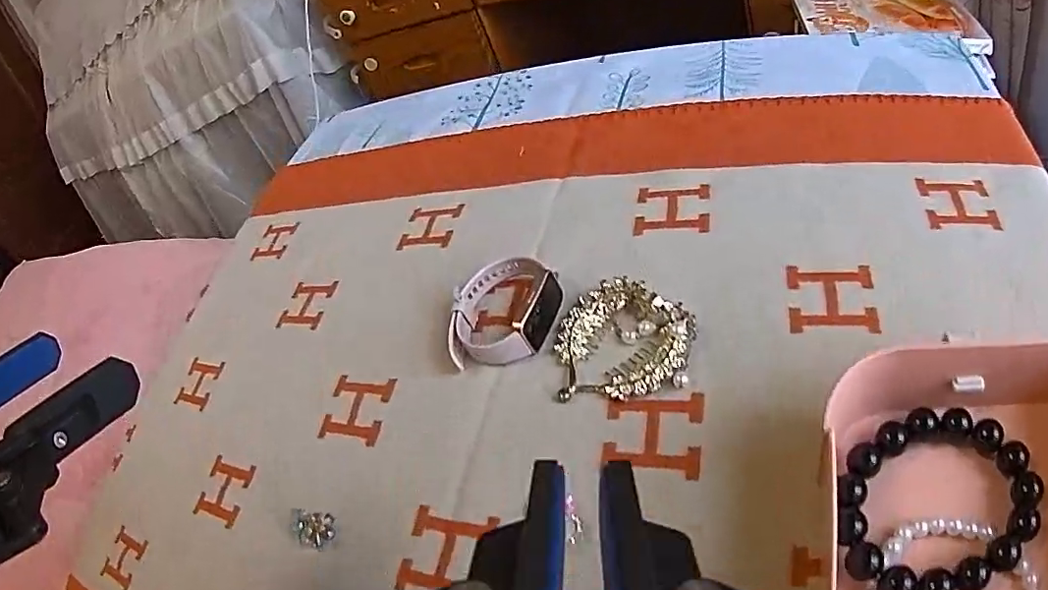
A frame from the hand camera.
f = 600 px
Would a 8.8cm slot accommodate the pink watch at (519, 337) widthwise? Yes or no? Yes
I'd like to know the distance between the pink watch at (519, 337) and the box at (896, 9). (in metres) 0.692m
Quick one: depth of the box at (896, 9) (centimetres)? 63.1cm
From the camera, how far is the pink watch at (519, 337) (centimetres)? 30.5cm
